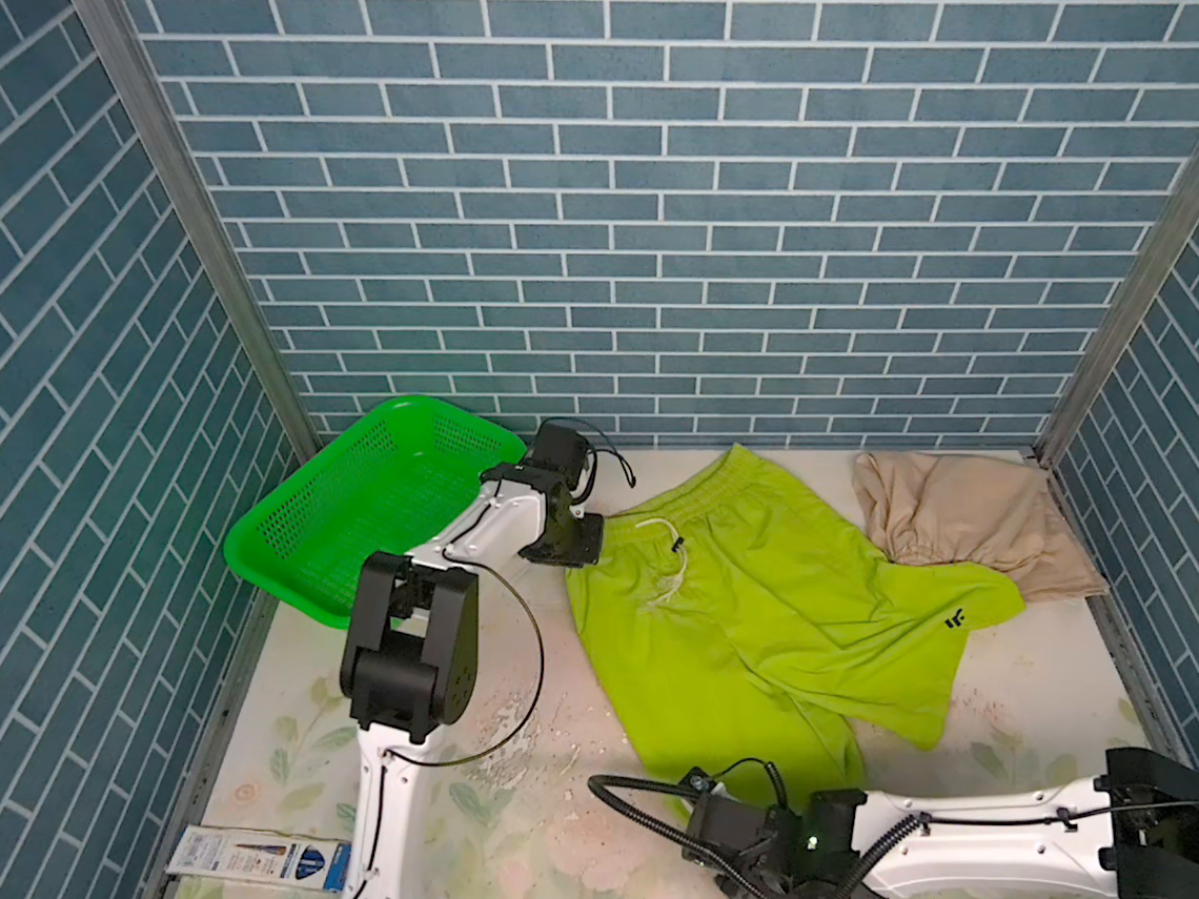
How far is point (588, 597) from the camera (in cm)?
102.8
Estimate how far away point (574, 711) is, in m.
0.961
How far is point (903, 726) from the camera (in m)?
0.933
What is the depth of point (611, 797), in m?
0.642
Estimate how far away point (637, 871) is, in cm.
83.8
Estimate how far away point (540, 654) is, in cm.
61.1
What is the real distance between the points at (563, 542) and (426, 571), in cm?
29.7
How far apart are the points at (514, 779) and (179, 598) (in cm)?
45.9
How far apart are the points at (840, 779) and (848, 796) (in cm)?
28.3
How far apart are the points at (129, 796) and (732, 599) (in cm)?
73.0
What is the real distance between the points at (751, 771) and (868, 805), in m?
0.161
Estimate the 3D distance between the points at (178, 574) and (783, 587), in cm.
76.7
